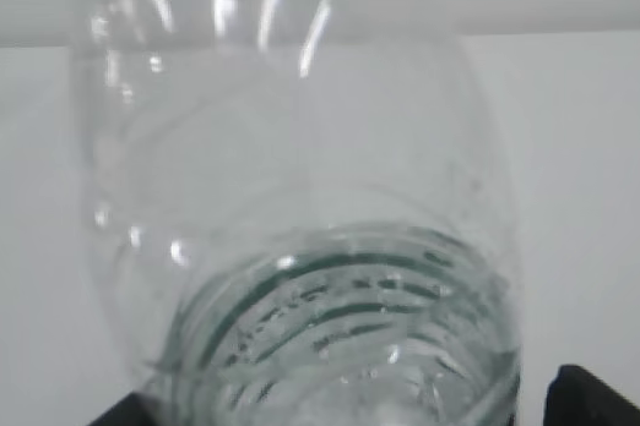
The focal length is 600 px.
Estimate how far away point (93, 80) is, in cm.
42.2
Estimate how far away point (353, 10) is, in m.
0.430
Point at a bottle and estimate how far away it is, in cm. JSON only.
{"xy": [298, 198], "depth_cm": 31.0}
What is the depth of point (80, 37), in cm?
46.7
